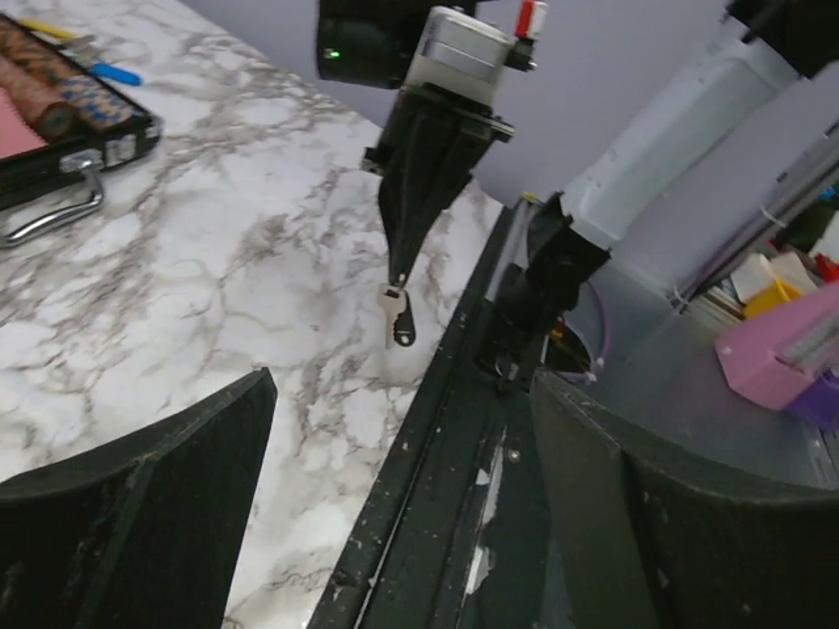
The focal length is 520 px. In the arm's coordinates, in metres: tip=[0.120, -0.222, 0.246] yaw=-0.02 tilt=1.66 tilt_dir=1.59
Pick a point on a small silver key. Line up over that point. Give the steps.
Small silver key: at (391, 309)
Where the gripper would land: (249, 612)
Offset right in the picture ≈ 0.045 m
Offset up in the picture ≈ 0.191 m
Picture right, in the arm's axes = (cos(yaw), sin(yaw)) = (cos(-0.02), sin(-0.02)) = (1.000, -0.020)
Picture up, in the arm's axes = (-sin(yaw), cos(yaw)) = (0.020, 1.000)
Move = offset right * picture right + offset up * picture up = 0.045 * (1.000, -0.020) + 0.191 * (0.020, 1.000) = (0.049, 0.190) m
New position = tip + move = (0.120, -0.222) + (0.049, 0.190) = (0.169, -0.032) m
Length of the move = sqrt(0.049^2 + 0.190^2) = 0.196 m
Already lined up (within 0.02 m)? 0.196 >= 0.02, so no
